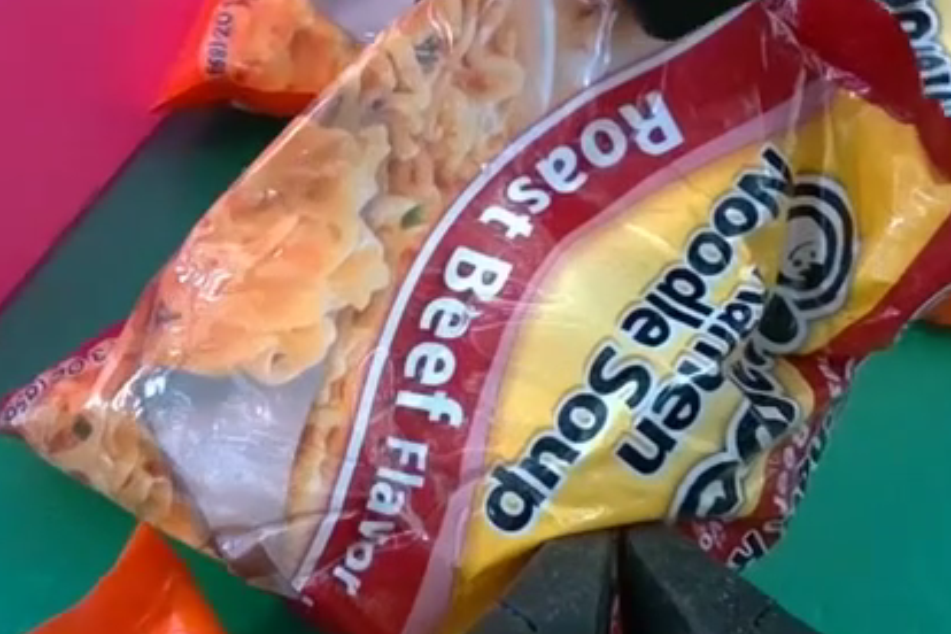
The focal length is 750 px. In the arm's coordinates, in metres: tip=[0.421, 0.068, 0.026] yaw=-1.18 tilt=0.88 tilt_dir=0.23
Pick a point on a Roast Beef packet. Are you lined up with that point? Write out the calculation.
Roast Beef packet: at (563, 334)
Where the gripper would land if lowered vertically: (615, 538)
Error right in the image ≈ -0.011 m
Error up in the image ≈ 0.020 m
Image right, in the arm's axes = (cos(yaw), sin(yaw)) = (cos(-1.18), sin(-1.18)) = (0.381, -0.925)
Image up, in the arm's axes = (-sin(yaw), cos(yaw)) = (0.925, 0.381)
Move = error right * image right + error up * image up = -0.011 * (0.381, -0.925) + 0.020 * (0.925, 0.381) = (0.014, 0.018) m
Goal = tip + move = (0.421, 0.068) + (0.014, 0.018) = (0.435, 0.086) m
Length of the move = sqrt(0.014^2 + 0.018^2) = 0.023 m
Lined up (within 0.02 m)? 0.023 >= 0.02, so no
